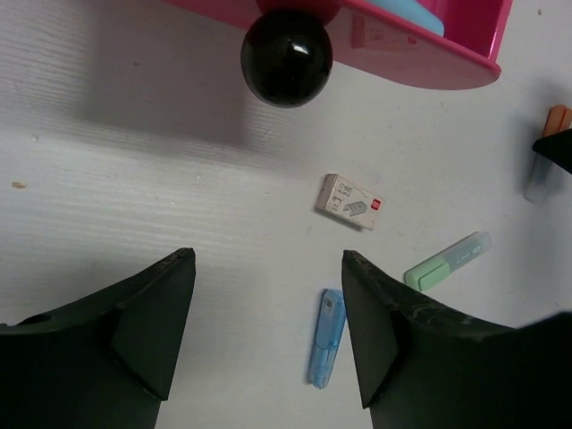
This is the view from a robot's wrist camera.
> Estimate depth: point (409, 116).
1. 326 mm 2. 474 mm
1
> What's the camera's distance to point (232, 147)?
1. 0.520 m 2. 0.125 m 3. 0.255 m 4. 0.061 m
3
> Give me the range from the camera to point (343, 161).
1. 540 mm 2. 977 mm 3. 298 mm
3
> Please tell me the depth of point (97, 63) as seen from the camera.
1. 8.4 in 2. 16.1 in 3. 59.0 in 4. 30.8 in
1
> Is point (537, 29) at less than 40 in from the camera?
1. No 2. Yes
2
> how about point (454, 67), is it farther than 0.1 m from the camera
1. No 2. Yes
2
